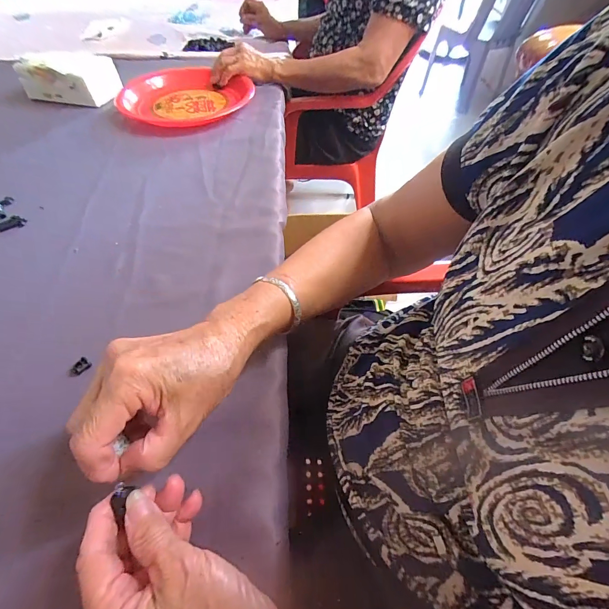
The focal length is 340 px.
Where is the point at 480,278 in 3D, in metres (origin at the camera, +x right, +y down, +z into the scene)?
(0.120, -0.018, 0.235)

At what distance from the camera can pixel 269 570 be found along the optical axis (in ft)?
0.759

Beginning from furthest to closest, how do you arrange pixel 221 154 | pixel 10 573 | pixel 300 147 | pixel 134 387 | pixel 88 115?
1. pixel 300 147
2. pixel 88 115
3. pixel 221 154
4. pixel 10 573
5. pixel 134 387

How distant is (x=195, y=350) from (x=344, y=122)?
2.612 ft

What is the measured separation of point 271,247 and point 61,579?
1.137ft

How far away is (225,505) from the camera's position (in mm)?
253

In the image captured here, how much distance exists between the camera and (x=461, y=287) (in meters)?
0.247

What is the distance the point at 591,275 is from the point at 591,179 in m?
0.051

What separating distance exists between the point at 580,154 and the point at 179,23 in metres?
1.276

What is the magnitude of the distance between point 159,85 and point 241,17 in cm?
50.2

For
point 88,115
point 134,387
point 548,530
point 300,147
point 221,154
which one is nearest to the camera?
point 548,530

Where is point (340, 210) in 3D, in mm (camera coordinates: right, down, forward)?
(151, -400, 1455)

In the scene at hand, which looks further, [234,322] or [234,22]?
[234,22]

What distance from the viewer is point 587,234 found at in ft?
0.557

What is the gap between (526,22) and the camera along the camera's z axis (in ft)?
5.660

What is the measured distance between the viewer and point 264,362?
1.063 ft

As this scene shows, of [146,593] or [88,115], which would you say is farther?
[88,115]

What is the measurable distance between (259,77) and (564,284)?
0.756 metres

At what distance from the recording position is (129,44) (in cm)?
91.1

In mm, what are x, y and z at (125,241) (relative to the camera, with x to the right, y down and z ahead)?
(-229, -81, 432)

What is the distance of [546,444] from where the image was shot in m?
0.168

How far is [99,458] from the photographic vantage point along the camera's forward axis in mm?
193
